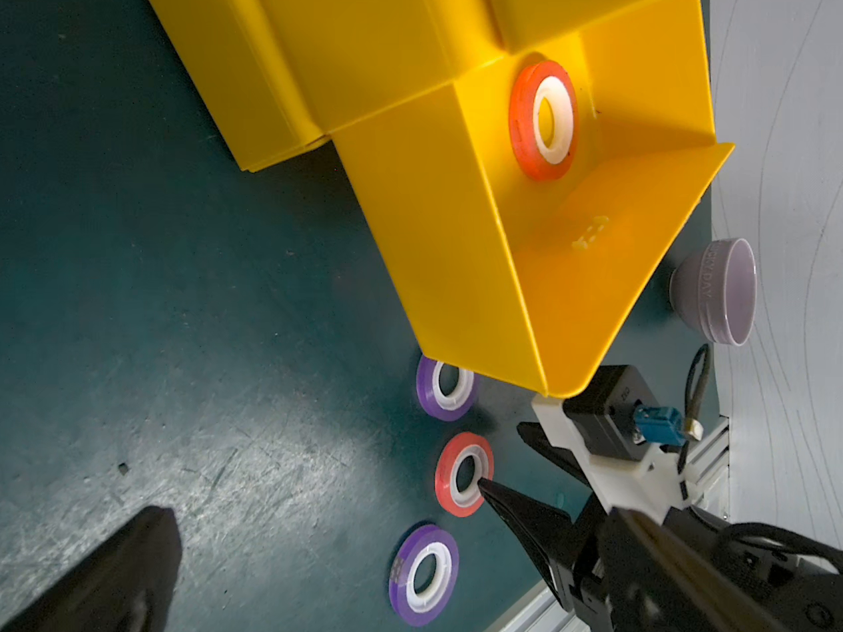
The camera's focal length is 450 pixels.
Lining my fingers up with the orange-red tape at <542, 120> takes a sideways move of 8.0 cm right.
In the gripper's forward direction, the gap from the tips to the red tape at <465, 474> measures 15.8 cm.
Counting only the direction the gripper points, the orange-red tape at <542, 120> is ahead of the jaw tips by 19.3 cm.
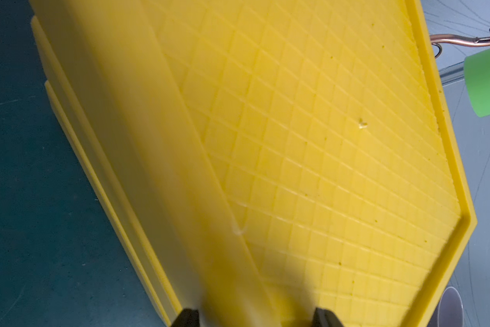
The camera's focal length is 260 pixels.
Lining my fingers up with the yellow box at <312, 133> takes a sideways move of 2.0 cm right.
In the gripper's forward direction, the gap from the tips to the yellow box at <312, 133> measures 3.4 cm.
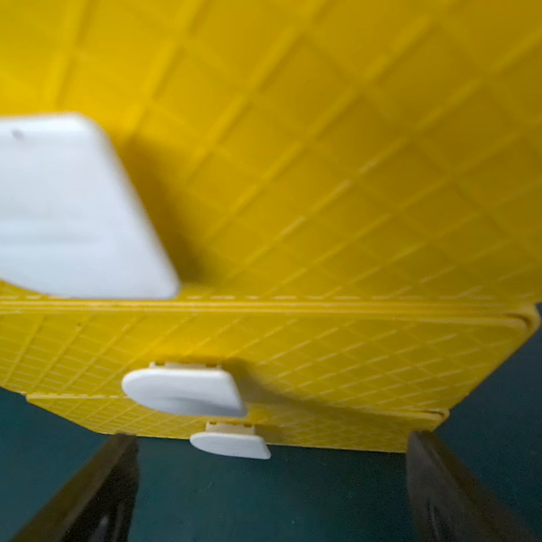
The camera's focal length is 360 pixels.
Lining my fingers up with the bottom handle at <231, 445> takes a sideways move of 1.8 cm left.
In the gripper's forward direction, the gap from the tips to the bottom handle at <231, 445> measures 5.4 cm.
